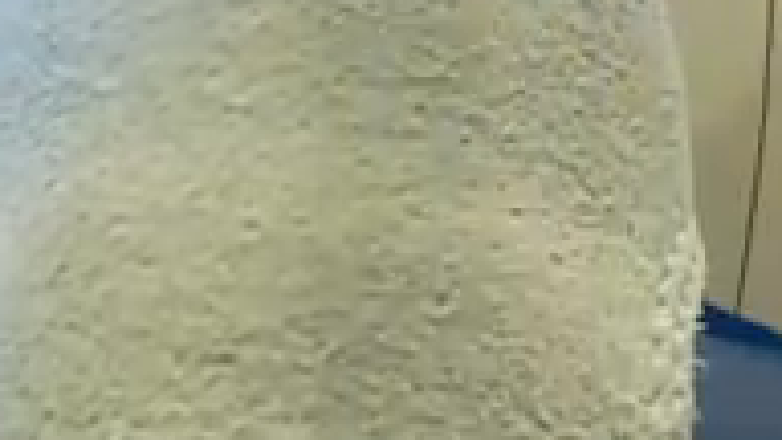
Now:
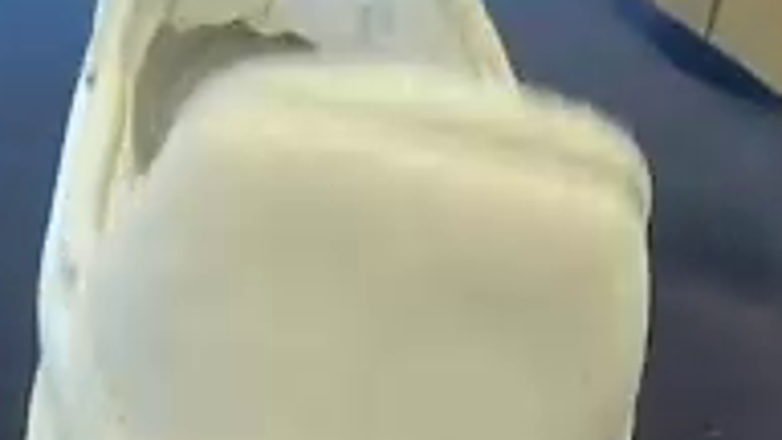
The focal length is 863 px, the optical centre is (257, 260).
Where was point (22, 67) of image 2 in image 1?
hidden
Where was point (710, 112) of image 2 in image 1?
[736, 358]
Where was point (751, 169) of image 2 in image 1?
out of view
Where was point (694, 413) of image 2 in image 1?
out of view
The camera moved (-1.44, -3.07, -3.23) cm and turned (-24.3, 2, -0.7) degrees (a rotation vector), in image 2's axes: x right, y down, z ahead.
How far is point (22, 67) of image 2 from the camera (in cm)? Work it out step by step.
Same point in image 1: hidden, so can't triangulate
Depth ≈ 36.1 cm
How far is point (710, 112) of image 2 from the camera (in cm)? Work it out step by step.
Same point in image 1: (736, 358)
Lens distortion: too large to triangulate
Depth ≈ 39.4 cm
